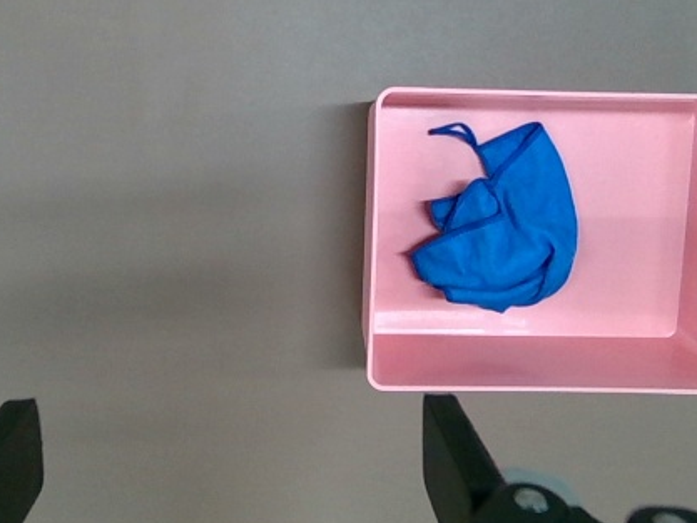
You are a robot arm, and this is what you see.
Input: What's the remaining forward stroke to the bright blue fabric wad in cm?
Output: 39.2 cm.
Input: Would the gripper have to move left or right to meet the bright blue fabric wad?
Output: Right.
